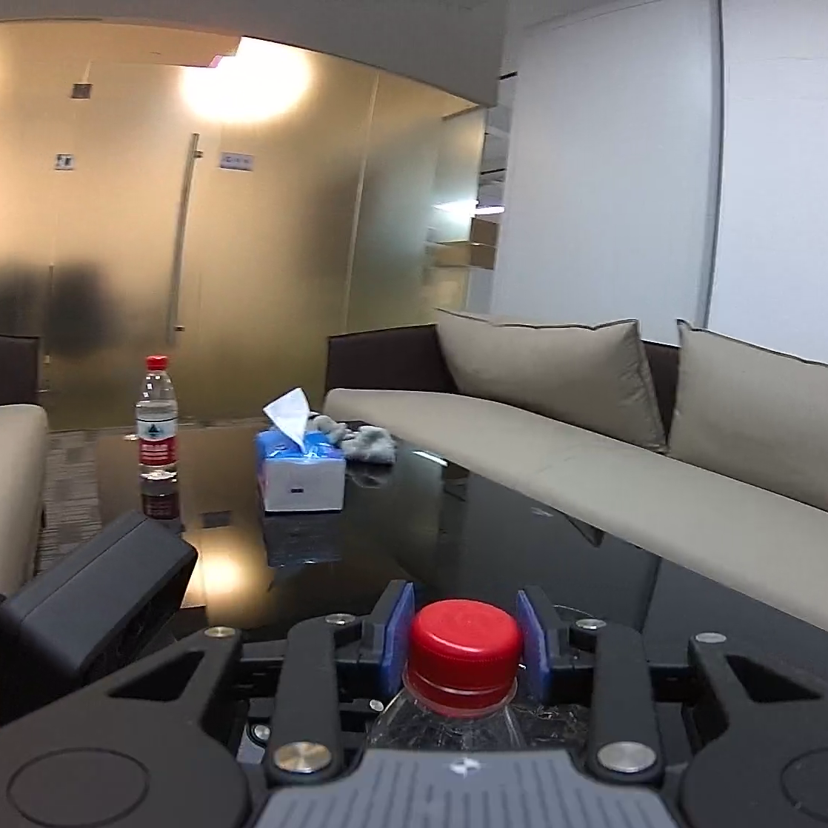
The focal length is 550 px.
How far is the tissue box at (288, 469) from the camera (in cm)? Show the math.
Physical size ≈ 11.5 cm
Opposite edges: (257, 470), (344, 469)
Size in pixels = √((344 - 257)² + (470 - 469)²) = 87 px
Distance = focal length · physical size / size in pixels = 550 · 11.5 / 87 = 72.7 cm
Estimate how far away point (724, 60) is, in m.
1.415
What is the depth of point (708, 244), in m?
1.655
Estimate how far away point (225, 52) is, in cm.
228.2
